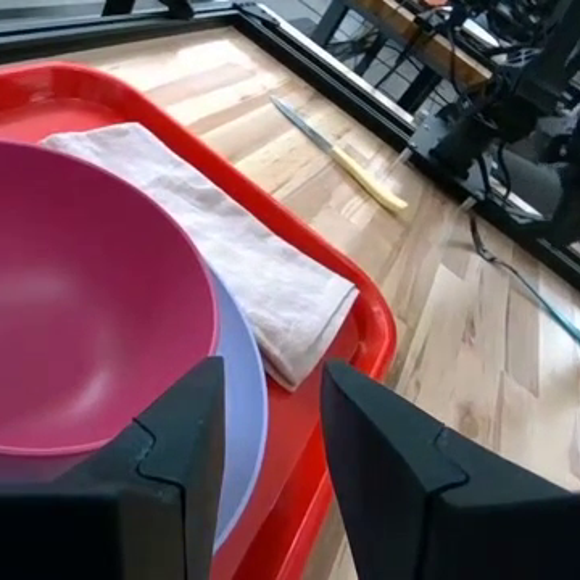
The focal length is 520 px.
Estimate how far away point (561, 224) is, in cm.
56.1
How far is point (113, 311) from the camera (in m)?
0.263
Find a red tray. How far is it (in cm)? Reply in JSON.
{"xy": [23, 102], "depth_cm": 39.9}
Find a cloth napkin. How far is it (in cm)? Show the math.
Location: (295, 298)
Edge pixels: (108, 126), (327, 345)
Span in pixels = √((327 - 108)² + (345 - 126)²) = 310 px
True span ≈ 23.8 cm
Distance from the camera = focal length · true span / span in pixels = 520 · 23.8 / 310 = 39.9 cm
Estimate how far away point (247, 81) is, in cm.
65.4
